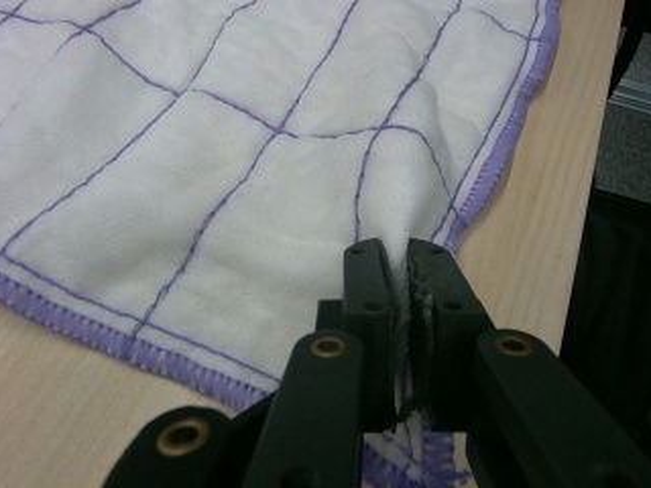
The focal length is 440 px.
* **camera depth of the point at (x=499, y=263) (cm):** 13.0
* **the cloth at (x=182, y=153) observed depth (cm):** 14.1
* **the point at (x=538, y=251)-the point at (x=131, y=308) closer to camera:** point at (x=131, y=308)
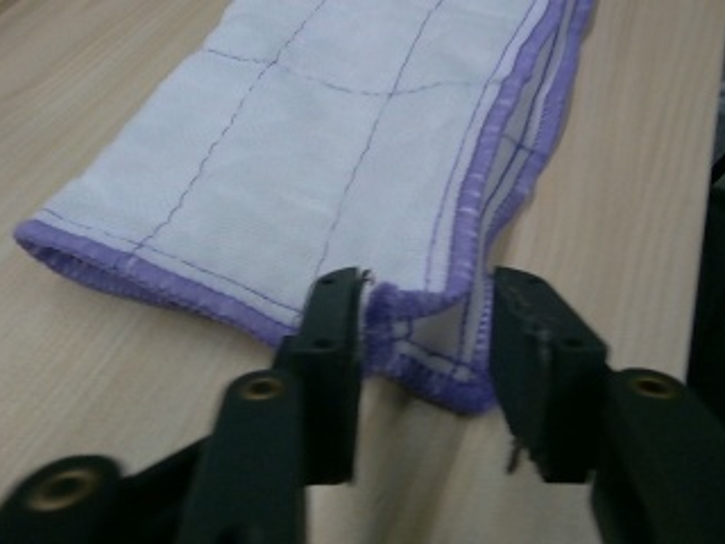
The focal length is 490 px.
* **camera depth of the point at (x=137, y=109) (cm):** 18.6
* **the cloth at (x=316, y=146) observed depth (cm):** 16.3
